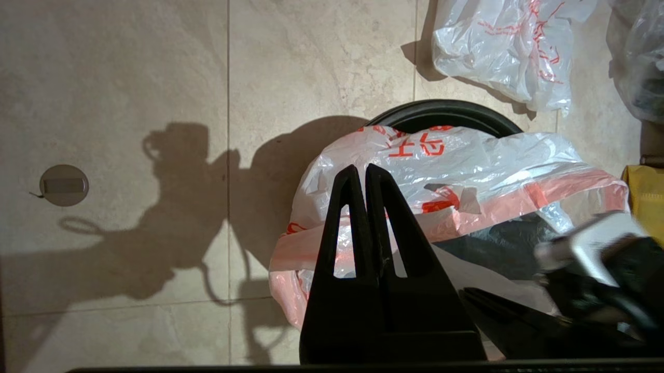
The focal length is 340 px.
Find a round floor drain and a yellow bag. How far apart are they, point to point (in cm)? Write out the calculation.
Round floor drain: at (63, 183), depth ≈ 47.0 cm
Yellow bag: at (644, 177), depth ≈ 64.8 cm
Offset across the image ≈ 97.7 cm
Depth offset = 64.8 - 47.0 = 17.8 cm
Distance = √(offset across the image² + depth offset²) = √(97.7² + 17.8²) = 99.3 cm
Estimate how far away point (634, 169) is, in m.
0.671
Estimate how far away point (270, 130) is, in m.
0.526
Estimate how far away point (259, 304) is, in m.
0.541
